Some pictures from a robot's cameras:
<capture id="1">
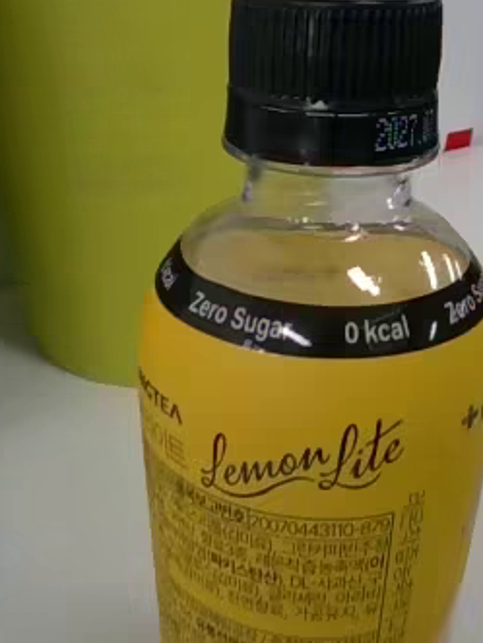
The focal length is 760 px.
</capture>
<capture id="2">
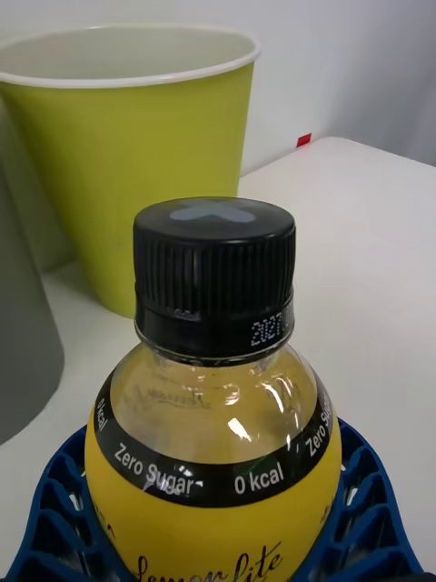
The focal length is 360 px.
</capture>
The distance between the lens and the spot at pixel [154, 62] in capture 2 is 35.1 centimetres.
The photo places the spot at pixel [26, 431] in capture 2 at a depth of 29.0 centimetres.
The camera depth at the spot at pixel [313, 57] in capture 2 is 56.2 centimetres.
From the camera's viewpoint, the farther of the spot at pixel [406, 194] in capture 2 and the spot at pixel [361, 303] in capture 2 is the spot at pixel [406, 194] in capture 2.
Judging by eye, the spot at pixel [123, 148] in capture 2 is 23.1 centimetres from the camera.
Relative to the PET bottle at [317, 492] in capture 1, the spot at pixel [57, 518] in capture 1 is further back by 19.8 centimetres.
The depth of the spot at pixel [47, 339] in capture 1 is 40.5 centimetres.
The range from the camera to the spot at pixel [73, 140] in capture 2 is 22.8 centimetres.
